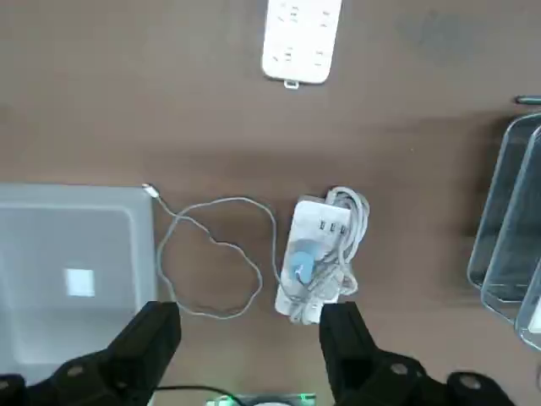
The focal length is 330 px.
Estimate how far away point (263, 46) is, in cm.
39.0
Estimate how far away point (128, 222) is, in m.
0.45
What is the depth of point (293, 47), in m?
0.37
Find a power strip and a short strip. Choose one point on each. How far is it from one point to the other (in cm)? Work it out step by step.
Power strip: at (303, 37), depth ≈ 37.0 cm
Short strip: at (329, 230), depth ≈ 43.9 cm
Gap in the image plane ≈ 22.8 cm
Depth gap = 43.9 − 37.0 = 6.9 cm
Total distance = √(gap in the image plane² + depth gap²) = √(22.8² + 6.9²) = 23.8 cm
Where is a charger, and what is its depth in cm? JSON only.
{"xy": [297, 265], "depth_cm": 41.9}
